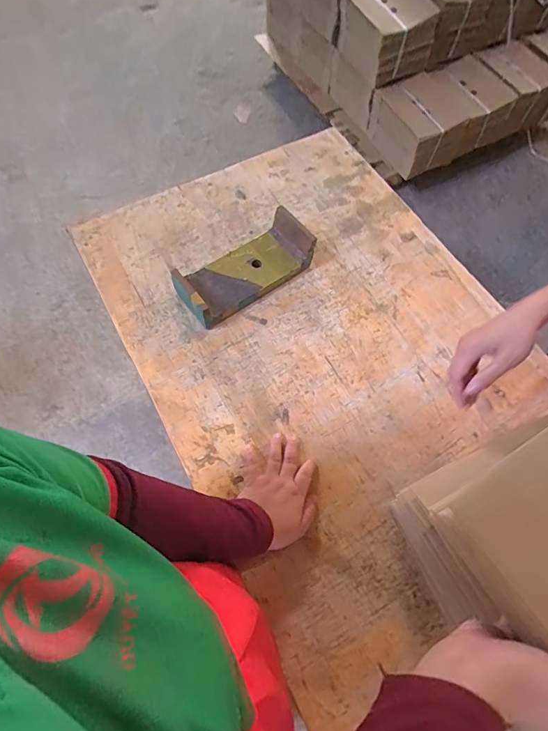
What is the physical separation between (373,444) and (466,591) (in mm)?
228

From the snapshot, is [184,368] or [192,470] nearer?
[192,470]

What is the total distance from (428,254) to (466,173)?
163.0cm

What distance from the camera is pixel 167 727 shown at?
18.3 centimetres

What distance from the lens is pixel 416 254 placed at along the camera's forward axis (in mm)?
764

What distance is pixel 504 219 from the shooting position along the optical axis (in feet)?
6.671

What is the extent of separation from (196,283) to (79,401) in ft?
3.166

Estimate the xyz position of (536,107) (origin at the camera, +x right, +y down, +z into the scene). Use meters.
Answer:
(1.187, -1.168, 1.855)

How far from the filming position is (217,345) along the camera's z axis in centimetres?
66.8

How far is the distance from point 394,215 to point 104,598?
2.642 feet

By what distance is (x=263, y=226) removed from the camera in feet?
2.532

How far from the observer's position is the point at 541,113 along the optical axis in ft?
6.284

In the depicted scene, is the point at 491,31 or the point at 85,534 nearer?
the point at 85,534

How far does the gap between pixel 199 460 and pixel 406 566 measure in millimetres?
318

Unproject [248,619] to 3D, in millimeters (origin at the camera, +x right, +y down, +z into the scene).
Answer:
(-25, 245, 387)

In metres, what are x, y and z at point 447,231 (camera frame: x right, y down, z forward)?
(0.804, -0.622, 1.893)

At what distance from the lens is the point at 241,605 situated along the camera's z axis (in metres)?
0.393

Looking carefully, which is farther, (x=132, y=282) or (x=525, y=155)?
(x=525, y=155)

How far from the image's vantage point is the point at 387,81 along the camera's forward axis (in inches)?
69.68

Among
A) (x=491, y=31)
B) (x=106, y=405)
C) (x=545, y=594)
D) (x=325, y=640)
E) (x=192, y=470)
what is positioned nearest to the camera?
(x=545, y=594)

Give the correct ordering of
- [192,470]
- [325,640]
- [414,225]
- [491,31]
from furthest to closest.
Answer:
[491,31], [414,225], [192,470], [325,640]

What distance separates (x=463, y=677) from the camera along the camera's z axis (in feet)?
0.970

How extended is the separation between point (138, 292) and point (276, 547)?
477 millimetres
